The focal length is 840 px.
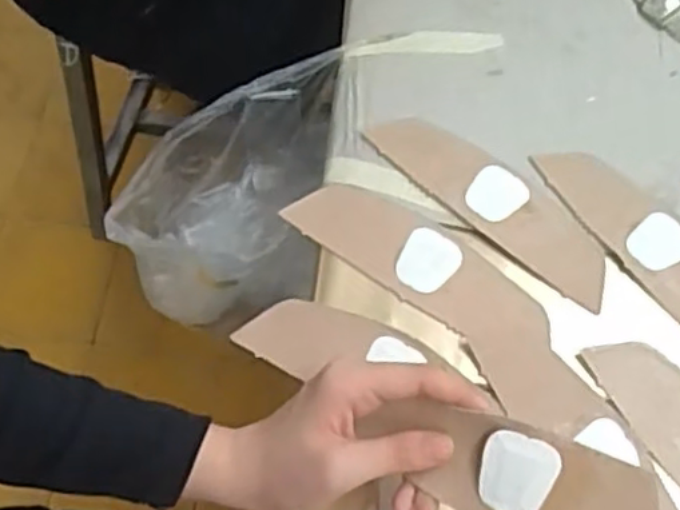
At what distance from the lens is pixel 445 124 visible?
54.6 centimetres

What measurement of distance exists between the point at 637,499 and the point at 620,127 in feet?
0.83

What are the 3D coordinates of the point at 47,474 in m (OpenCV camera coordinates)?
(-0.148, 0.111, 0.428)

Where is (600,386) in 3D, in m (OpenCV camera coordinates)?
(0.145, 0.073, 0.470)

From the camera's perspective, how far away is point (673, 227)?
51.7cm

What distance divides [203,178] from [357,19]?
172mm

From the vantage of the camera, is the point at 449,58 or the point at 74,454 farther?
the point at 449,58

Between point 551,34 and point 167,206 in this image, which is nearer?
point 551,34

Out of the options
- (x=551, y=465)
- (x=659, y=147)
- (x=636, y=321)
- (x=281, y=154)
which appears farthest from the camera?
(x=281, y=154)

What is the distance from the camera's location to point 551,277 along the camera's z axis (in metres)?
0.50

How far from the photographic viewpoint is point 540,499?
38.3 centimetres

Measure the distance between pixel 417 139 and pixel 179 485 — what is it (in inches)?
10.12

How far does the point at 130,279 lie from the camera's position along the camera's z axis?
4.131 ft

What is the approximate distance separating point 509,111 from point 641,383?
196 mm

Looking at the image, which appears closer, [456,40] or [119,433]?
[119,433]

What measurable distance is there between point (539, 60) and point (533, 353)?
0.22 m

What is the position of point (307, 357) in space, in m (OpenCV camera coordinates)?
(-0.018, 0.058, 0.478)

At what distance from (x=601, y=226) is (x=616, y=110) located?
0.09 metres

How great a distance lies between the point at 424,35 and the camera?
0.59 meters

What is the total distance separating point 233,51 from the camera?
81.6 cm

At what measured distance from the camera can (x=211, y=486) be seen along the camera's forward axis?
42.4cm

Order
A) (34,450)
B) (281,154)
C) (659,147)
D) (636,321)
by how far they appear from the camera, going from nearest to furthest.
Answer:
(34,450) → (636,321) → (659,147) → (281,154)

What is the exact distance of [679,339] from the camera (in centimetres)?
48.1
